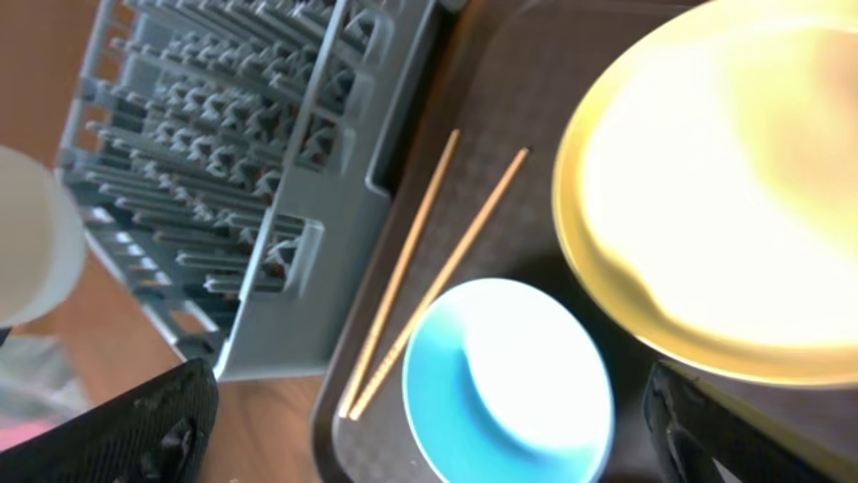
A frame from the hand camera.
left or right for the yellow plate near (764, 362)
Right.
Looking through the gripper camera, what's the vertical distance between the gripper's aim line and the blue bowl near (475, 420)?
Down by 148 millimeters.
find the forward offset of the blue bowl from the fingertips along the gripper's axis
132 millimeters.
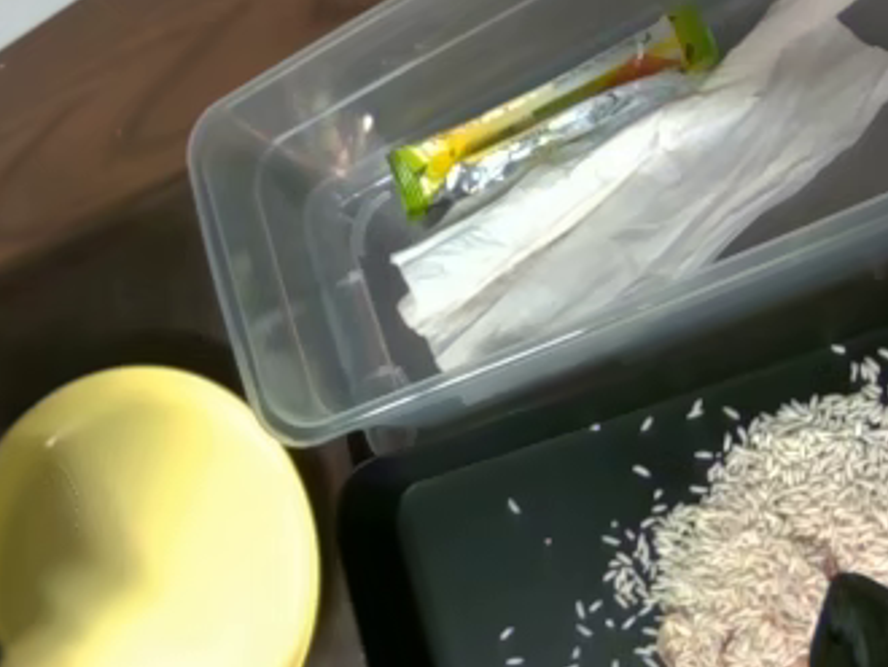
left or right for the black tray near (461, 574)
Right.
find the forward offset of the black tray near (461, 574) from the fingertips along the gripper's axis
212 millimeters.
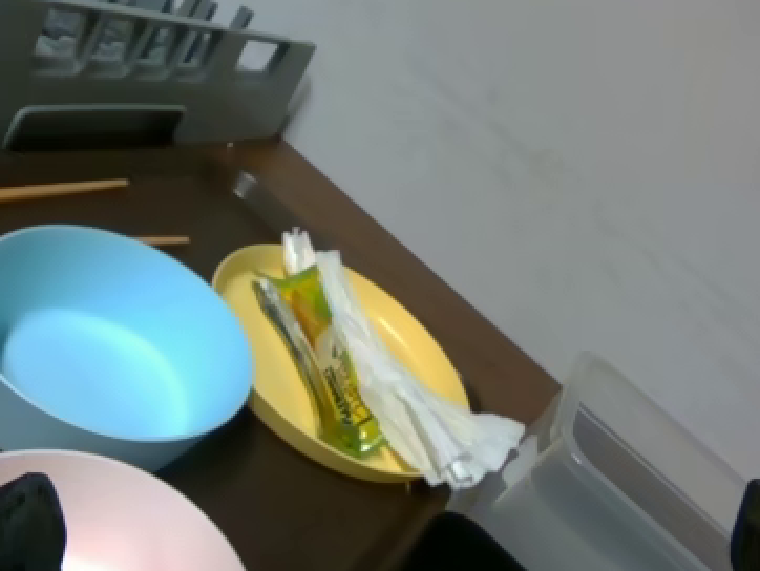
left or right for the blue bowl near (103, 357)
Left.
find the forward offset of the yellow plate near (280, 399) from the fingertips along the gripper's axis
243 millimeters.
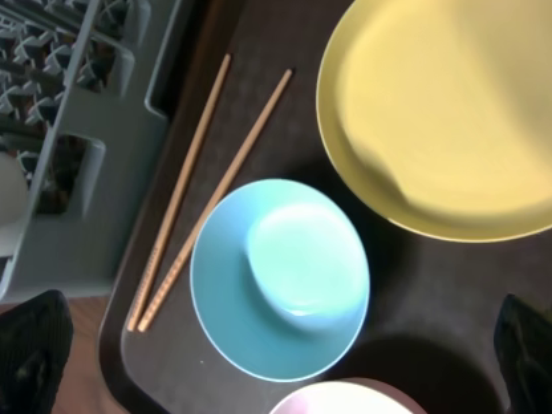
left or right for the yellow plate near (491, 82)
Right.
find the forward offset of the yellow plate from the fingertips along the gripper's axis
193 millimeters.
